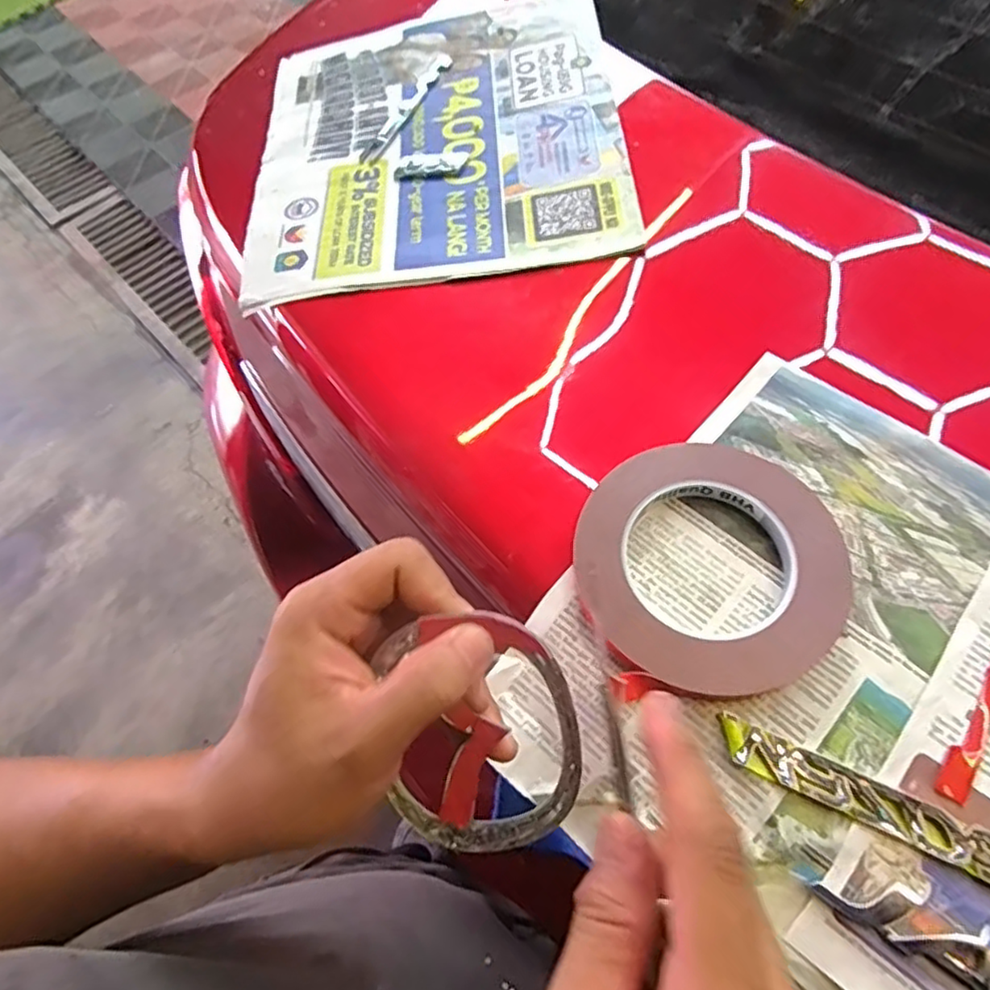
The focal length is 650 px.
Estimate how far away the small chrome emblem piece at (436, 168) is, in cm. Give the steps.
Edge pixels: (396, 167), (466, 164)
Actual size: about 5.3 cm
Size in pixels = sqrt((466 - 396)^2 + (167 - 164)^2) = 70 px
Depth = focal length * actual size / size in pixels = 650 * 5.3 / 70 = 49.2 cm
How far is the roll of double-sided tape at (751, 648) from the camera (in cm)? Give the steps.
Edge pixels: (575, 571), (852, 571)
Actual size: about 13.4 cm
Size in pixels = 852 - 575 = 277 px
Depth = focal length * actual size / size in pixels = 650 * 13.4 / 277 = 31.4 cm
